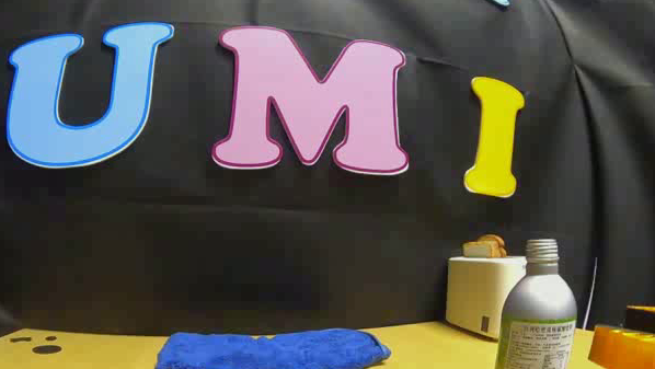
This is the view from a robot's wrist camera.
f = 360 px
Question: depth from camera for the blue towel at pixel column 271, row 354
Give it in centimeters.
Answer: Its depth is about 44.9 centimeters.

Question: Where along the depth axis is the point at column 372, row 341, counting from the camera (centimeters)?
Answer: Estimated at 49.7 centimeters.

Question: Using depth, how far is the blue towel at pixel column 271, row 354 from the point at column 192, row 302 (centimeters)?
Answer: Somewhere around 20.9 centimeters.

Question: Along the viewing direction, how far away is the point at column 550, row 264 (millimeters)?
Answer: That's 214 millimeters.

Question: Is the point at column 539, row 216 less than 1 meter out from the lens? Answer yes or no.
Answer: Yes

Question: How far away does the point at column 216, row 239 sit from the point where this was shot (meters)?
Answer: Its depth is about 0.583 meters.

